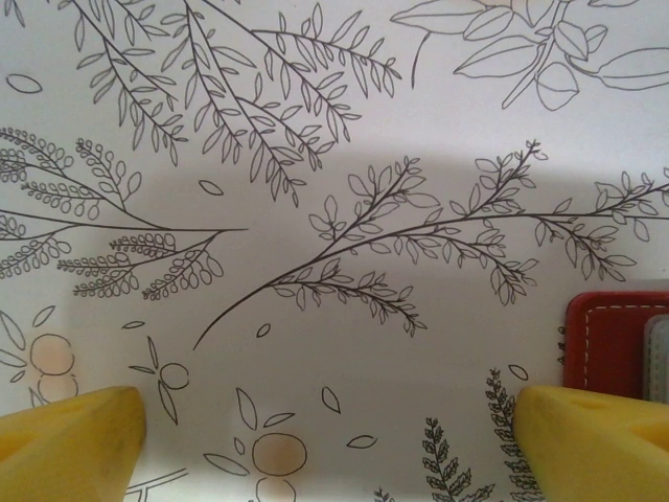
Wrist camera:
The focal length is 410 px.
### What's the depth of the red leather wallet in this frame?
0.089 meters

